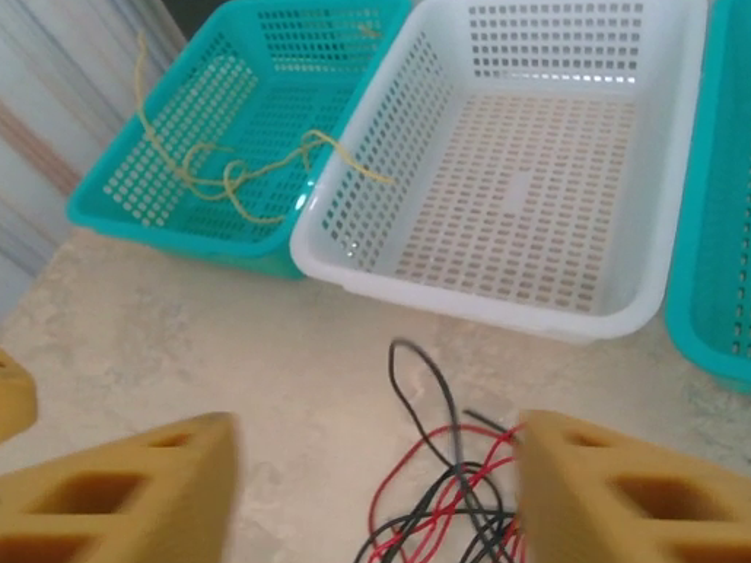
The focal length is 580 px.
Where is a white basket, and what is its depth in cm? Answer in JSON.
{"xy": [527, 114], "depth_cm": 58.9}
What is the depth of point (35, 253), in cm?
73.9
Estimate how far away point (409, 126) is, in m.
0.562
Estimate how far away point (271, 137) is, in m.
0.689
